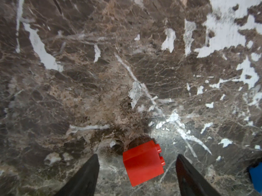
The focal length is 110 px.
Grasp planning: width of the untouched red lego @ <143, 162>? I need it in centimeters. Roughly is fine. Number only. 4
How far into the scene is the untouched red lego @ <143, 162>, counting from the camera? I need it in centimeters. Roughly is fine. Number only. 12
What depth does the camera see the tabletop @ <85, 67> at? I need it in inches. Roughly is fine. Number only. 5
